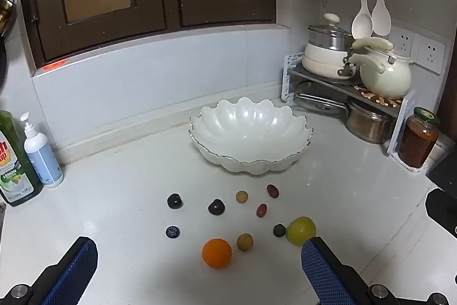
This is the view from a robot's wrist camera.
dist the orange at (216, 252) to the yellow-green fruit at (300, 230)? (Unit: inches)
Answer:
5.2 inches.
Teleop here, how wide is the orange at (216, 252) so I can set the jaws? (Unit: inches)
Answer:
1.8 inches.
